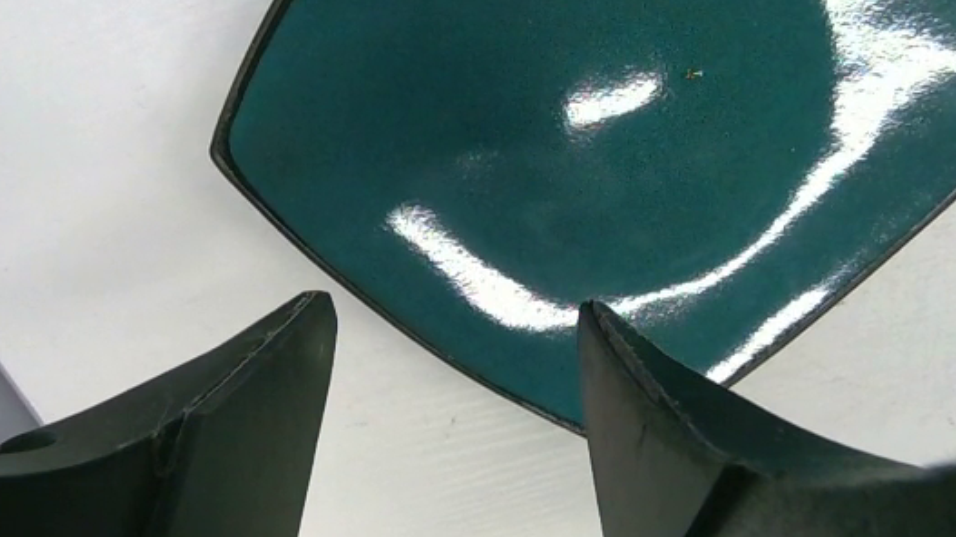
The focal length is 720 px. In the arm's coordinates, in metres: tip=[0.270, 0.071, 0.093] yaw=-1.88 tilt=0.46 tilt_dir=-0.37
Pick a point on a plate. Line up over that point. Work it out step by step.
Plate: pixel (659, 53)
Where the gripper would land: (457, 200)
Error right in the image ≈ 0.055 m
Error up in the image ≈ 0.043 m
Image right, in the arm's axes = (cos(yaw), sin(yaw)) = (cos(-1.88), sin(-1.88)) = (-0.304, -0.953)
Image up, in the arm's axes = (-sin(yaw), cos(yaw)) = (0.953, -0.304)
Move = error right × image right + error up × image up = 0.055 × (-0.304, -0.953) + 0.043 × (0.953, -0.304) = (0.024, -0.065) m
New position = tip + move = (0.270, 0.071) + (0.024, -0.065) = (0.294, 0.006) m
Distance to move = √(0.024² + (-0.065)²) = 0.069 m
Lined up already (within 0.02 m)? 0.069 ≥ 0.02, so no
